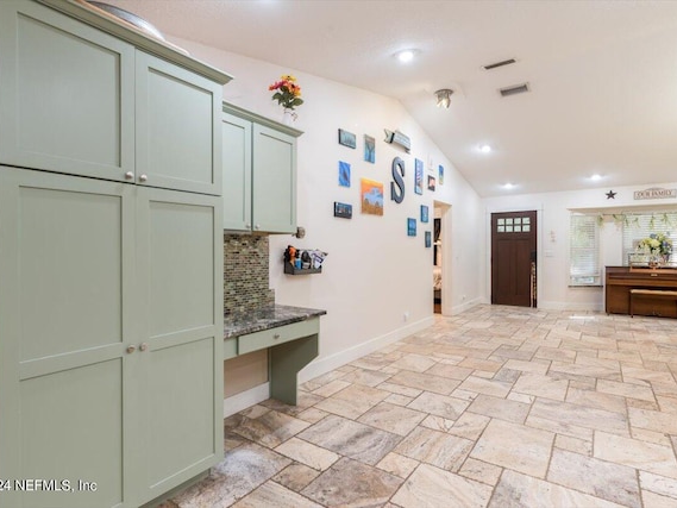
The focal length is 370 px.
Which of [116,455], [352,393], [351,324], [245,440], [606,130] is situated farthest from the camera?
[606,130]

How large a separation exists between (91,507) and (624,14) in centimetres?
452

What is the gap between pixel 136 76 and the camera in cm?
163

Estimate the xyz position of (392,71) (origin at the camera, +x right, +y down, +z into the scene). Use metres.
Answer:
(0.54, -1.82, 3.72)

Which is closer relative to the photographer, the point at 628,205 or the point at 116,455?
the point at 116,455

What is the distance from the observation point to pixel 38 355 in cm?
139

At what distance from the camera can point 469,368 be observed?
387cm

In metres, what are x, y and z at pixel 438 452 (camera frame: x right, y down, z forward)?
(0.62, 1.22, 2.27)

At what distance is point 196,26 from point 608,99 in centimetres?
451

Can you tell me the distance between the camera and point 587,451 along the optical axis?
88.8 inches

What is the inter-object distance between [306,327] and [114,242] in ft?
4.97

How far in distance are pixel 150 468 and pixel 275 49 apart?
114 inches

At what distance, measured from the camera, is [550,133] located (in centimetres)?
522

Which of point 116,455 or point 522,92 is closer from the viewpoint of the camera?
point 116,455

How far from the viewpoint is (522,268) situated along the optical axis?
792 centimetres

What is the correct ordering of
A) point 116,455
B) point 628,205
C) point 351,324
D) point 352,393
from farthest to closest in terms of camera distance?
point 628,205, point 351,324, point 352,393, point 116,455

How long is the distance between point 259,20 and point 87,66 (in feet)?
4.65

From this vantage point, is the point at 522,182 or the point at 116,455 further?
the point at 522,182

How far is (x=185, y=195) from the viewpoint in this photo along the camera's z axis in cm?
181

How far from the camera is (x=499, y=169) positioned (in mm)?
6730

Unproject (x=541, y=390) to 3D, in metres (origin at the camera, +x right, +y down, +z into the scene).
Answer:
(1.79, 1.21, 3.24)

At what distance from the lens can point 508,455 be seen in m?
2.23

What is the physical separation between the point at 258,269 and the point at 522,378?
269 cm
